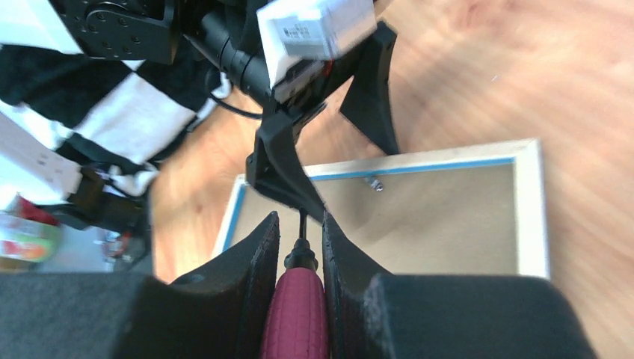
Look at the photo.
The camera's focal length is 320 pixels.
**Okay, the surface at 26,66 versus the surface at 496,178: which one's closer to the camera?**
surface at 496,178

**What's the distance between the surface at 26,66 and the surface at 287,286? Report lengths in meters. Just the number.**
0.554

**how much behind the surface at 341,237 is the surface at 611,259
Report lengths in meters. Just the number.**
0.086

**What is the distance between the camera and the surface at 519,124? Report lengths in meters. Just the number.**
0.264

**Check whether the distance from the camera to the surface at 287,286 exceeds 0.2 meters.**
no

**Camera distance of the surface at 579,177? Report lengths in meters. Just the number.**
0.224

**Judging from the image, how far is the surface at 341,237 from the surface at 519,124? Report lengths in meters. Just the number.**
0.231

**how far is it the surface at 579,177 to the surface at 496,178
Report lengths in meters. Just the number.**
0.052

